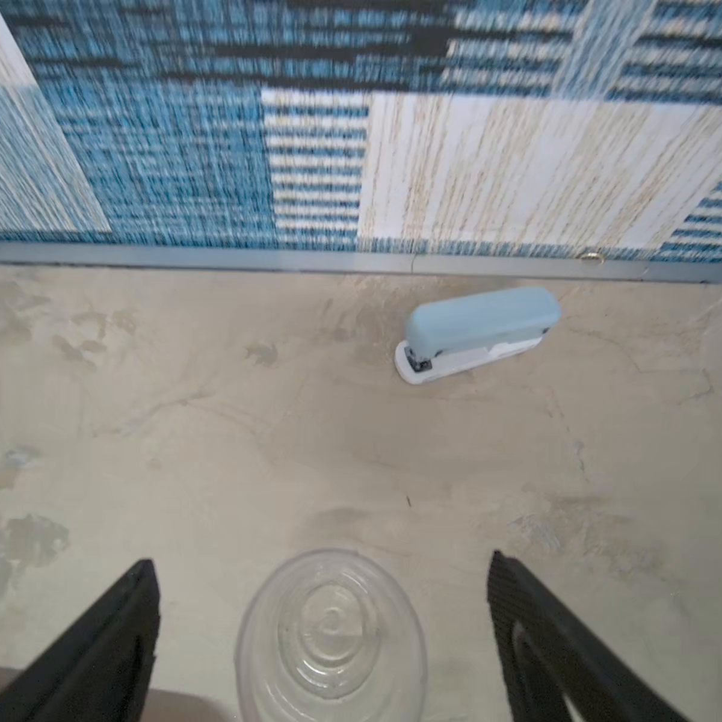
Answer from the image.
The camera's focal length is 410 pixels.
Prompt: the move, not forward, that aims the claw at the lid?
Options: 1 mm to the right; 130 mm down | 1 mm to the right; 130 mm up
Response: 1 mm to the right; 130 mm down

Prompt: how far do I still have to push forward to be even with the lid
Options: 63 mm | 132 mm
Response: 63 mm

